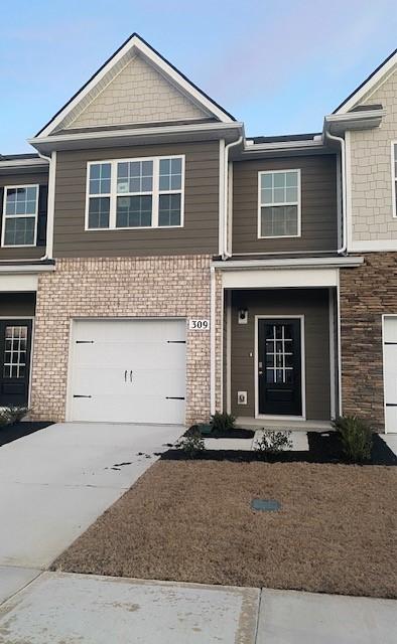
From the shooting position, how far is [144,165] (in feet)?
34.0

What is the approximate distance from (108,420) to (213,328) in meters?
2.96

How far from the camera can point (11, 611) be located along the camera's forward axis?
3078 millimetres

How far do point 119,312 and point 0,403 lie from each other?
4.01 m

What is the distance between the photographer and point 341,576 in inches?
137

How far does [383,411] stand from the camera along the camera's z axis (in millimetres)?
8992

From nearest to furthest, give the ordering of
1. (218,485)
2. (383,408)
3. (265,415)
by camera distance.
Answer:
(218,485) → (383,408) → (265,415)

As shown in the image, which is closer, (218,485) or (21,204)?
(218,485)

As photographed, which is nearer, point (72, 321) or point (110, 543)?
point (110, 543)

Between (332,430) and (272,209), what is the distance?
16.3 feet

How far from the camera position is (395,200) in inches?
374

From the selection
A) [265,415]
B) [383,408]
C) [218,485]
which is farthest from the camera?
[265,415]

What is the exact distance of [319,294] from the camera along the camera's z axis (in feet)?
34.9

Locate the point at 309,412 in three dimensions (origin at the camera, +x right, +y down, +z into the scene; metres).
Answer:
(2.39, 1.94, 10.41)

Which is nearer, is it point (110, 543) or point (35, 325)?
point (110, 543)

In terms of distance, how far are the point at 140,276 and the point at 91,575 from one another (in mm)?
7150

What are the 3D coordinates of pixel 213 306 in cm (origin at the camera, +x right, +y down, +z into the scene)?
(29, -31, 977)

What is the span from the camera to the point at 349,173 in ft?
31.6

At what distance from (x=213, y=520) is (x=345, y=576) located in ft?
4.73

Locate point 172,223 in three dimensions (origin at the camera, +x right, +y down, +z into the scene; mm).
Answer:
(-538, -2056, 10156)

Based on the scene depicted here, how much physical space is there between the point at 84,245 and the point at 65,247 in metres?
0.42

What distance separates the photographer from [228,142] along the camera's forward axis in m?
10.1

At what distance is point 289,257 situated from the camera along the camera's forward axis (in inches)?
399
